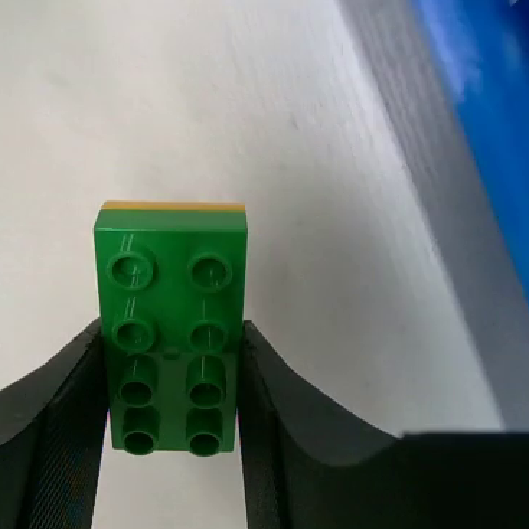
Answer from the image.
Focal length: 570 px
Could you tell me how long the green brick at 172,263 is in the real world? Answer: Roughly 6.0cm
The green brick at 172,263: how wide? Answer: Roughly 3.1cm
